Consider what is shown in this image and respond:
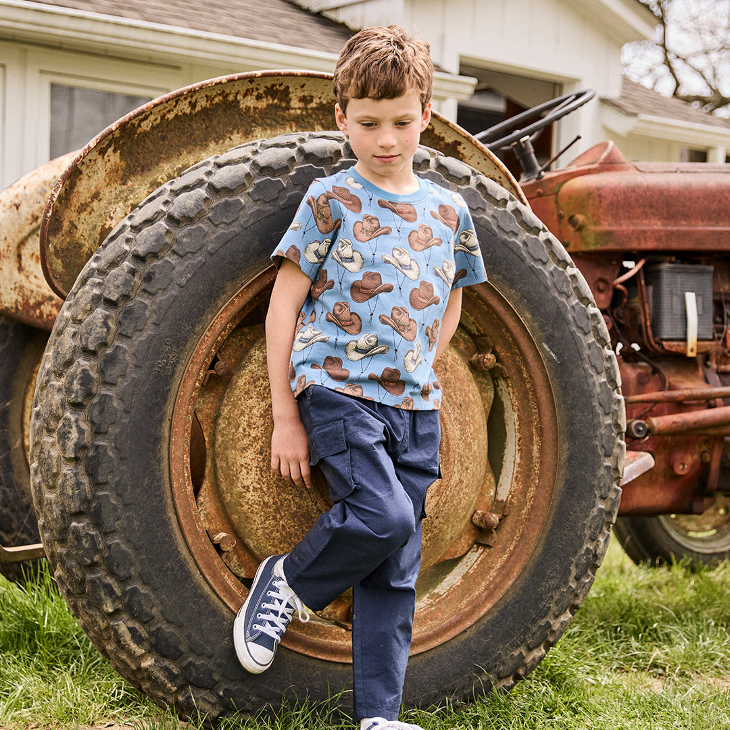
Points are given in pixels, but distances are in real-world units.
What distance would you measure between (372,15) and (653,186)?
5514 millimetres

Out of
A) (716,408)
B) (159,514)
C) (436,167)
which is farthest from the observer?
(716,408)

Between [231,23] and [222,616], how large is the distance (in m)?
5.78

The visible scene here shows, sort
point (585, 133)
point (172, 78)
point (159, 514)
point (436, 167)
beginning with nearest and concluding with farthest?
1. point (159, 514)
2. point (436, 167)
3. point (172, 78)
4. point (585, 133)

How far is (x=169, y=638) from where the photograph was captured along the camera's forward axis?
157 cm

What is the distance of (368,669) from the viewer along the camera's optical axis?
164cm

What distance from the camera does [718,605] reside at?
292cm

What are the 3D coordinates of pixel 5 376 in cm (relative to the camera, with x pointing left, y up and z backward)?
(111, -4, -246)

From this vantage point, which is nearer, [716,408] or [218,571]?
[218,571]

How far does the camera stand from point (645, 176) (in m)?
2.83

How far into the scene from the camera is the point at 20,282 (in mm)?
2393

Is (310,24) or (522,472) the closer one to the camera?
(522,472)

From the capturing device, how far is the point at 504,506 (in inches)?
77.2

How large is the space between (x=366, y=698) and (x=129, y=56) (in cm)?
563

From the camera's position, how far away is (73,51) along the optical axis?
5883 mm

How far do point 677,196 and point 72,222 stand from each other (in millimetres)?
2035

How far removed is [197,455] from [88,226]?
0.60 metres

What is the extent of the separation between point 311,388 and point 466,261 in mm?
485

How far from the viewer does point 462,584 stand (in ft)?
6.23

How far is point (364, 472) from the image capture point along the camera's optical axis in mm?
1583

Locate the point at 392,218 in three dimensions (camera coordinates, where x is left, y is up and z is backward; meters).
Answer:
(-0.06, 0.31, -1.67)

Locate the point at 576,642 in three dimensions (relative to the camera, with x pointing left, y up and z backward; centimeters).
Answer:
(-66, -87, -251)

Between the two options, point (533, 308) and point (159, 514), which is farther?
point (533, 308)
